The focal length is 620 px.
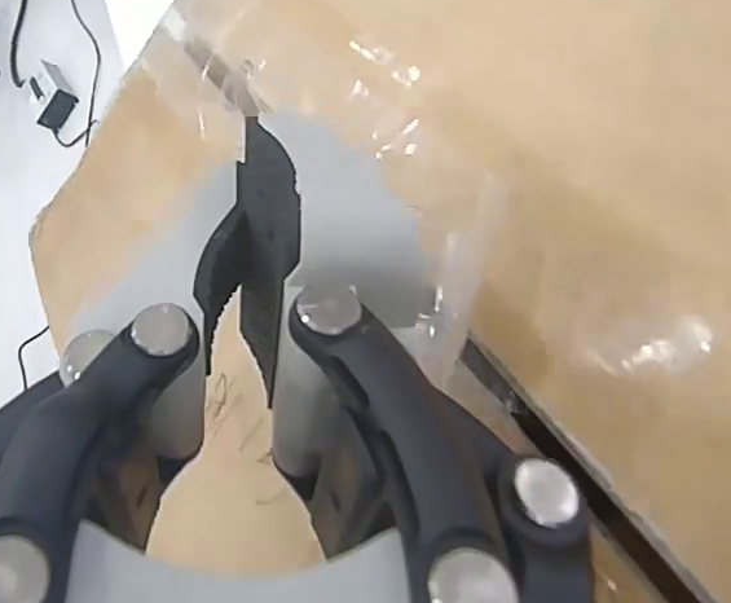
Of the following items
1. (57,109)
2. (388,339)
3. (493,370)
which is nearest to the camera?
(388,339)

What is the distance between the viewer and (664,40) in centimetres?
12.2

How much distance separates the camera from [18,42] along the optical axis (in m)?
1.904

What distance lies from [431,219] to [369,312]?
5.5cm

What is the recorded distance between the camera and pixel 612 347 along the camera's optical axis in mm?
119

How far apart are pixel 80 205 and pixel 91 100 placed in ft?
5.384

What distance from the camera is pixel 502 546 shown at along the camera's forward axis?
0.070m

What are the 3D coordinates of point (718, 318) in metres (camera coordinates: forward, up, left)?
(0.112, -0.002, -0.057)

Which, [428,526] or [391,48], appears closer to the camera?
[428,526]

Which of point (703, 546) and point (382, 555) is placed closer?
point (382, 555)

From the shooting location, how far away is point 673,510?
0.111m

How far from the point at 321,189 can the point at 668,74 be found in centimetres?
7.3

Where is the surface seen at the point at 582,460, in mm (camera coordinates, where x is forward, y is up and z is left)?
(119, -26, -36)

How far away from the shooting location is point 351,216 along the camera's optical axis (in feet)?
0.323

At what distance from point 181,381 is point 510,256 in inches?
2.89

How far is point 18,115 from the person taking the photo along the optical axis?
5.881ft

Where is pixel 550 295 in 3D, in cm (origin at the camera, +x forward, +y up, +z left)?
(12.6, 0.1, -3.4)

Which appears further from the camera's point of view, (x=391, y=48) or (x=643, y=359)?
(x=391, y=48)

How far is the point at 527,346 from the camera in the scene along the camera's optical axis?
127 millimetres

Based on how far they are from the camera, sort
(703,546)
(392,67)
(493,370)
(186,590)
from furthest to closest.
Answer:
(392,67)
(493,370)
(703,546)
(186,590)

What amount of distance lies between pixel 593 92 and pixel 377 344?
0.078m

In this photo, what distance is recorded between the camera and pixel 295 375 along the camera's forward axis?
0.089 m
